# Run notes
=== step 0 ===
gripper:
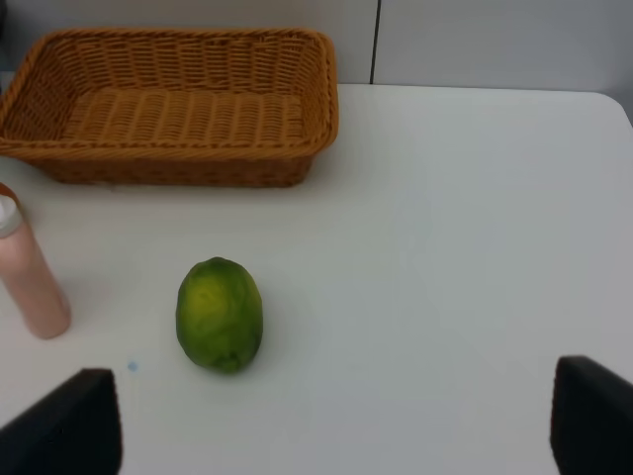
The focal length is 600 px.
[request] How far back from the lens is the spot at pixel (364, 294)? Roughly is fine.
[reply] ~47 centimetres
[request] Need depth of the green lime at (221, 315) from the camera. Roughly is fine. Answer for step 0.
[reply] ~38 centimetres
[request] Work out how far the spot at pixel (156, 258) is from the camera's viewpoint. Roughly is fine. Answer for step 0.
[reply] ~49 centimetres
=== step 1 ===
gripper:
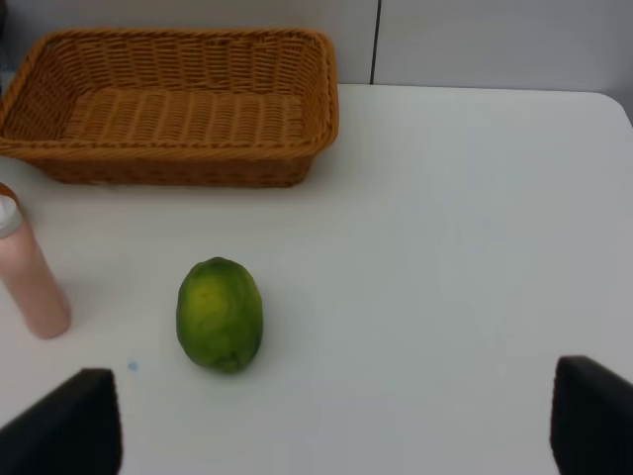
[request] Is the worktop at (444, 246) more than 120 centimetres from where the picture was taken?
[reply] Nope
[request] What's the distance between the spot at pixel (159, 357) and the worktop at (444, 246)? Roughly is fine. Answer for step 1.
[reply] ~24 centimetres
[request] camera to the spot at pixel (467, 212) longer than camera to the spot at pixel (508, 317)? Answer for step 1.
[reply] Yep
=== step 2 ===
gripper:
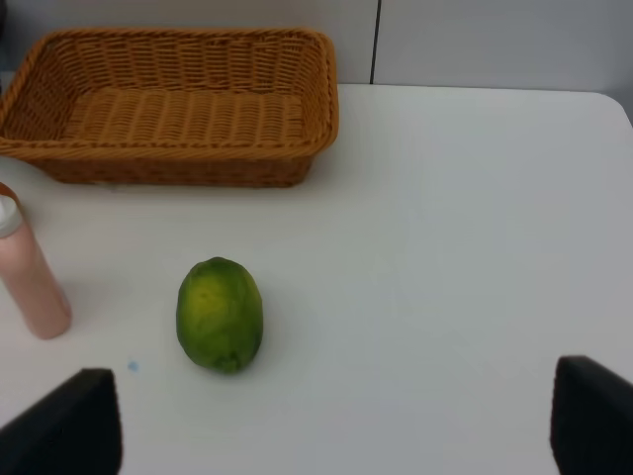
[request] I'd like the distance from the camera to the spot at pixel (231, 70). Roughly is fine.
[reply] ~64 centimetres
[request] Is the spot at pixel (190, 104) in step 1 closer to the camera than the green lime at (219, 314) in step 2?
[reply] Nope
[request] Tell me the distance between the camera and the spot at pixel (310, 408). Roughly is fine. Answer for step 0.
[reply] ~41 centimetres
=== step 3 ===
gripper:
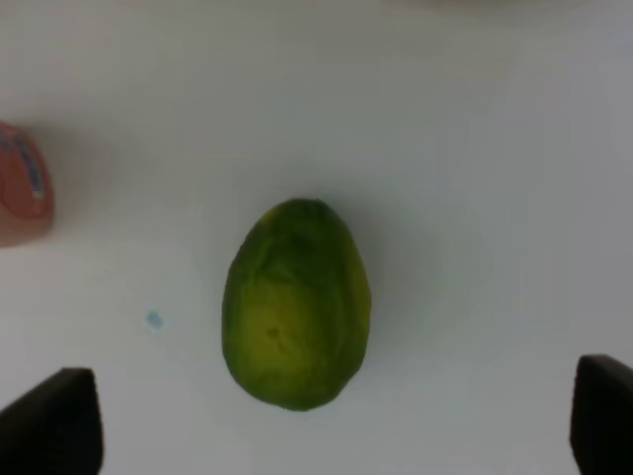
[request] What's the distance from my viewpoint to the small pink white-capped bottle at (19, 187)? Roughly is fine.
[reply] ~25 centimetres
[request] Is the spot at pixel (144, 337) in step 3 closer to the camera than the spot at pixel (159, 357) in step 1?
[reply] Yep
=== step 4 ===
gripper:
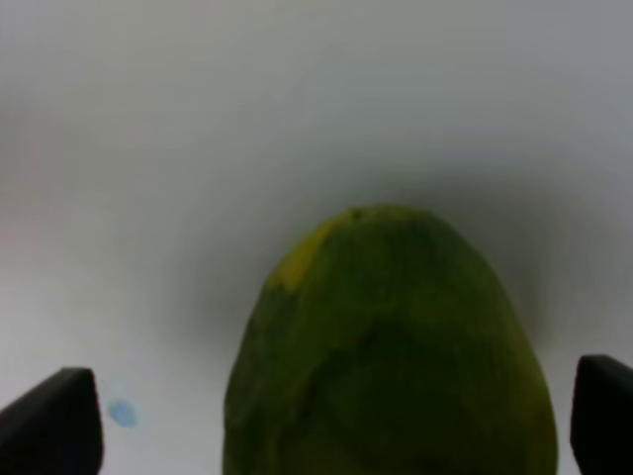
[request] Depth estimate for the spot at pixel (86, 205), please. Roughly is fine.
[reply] ~15 centimetres
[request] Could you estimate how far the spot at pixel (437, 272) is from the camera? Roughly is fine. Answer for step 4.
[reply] ~11 centimetres
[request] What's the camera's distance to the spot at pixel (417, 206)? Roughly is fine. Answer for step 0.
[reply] ~54 centimetres
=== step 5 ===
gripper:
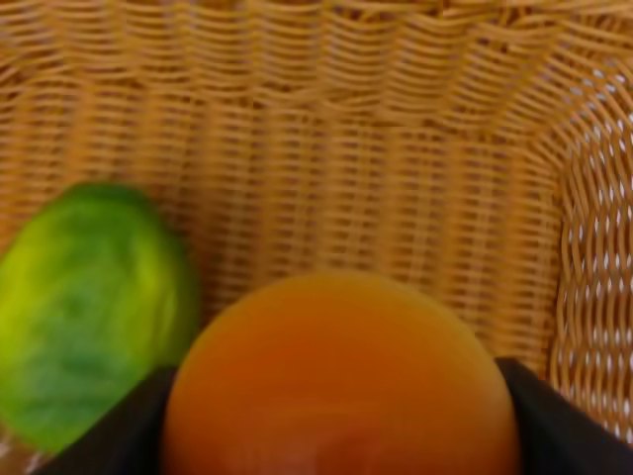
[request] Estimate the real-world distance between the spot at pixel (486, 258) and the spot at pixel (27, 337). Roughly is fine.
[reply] ~18 centimetres
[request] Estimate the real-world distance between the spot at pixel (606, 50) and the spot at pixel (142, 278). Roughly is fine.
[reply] ~18 centimetres
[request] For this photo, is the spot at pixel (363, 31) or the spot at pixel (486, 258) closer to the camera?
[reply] The spot at pixel (363, 31)
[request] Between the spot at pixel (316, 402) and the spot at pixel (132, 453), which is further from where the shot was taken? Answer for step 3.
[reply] The spot at pixel (132, 453)
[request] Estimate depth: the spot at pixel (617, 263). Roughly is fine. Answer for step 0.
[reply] ~50 centimetres
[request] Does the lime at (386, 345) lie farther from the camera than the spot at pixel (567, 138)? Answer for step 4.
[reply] Nope
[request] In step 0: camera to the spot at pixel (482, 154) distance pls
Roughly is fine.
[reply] ~59 centimetres
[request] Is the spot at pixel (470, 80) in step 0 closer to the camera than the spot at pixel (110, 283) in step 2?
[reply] Nope
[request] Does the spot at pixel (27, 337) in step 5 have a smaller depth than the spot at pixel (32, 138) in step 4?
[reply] Nope
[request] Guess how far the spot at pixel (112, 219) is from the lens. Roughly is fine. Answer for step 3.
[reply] ~28 centimetres
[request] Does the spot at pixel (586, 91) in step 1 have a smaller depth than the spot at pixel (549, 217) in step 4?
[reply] Nope
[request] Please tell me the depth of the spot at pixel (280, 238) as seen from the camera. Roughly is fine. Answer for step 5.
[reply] ~26 centimetres
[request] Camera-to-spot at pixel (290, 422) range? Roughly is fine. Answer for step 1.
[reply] ~40 centimetres
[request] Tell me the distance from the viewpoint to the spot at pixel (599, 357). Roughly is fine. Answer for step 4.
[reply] ~11 centimetres
